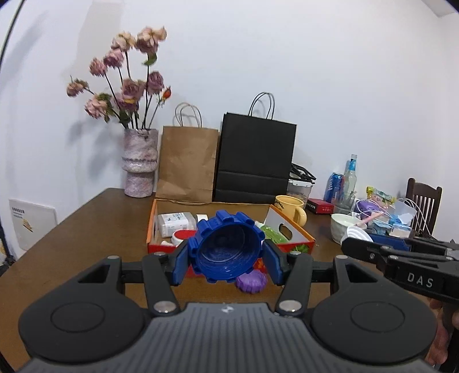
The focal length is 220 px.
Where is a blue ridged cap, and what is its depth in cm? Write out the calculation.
Position in the image: (225, 246)
Edges: (205, 277), (245, 214)
Size in the image = √((245 − 205)² + (277 − 214)²) = 75 px
True size ≈ 5.0 cm
Depth = focal length × true size / size in the image = 220 × 5.0 / 75 = 14.7 cm
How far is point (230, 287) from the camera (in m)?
0.348
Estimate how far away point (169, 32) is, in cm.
65.1
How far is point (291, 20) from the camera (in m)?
0.668
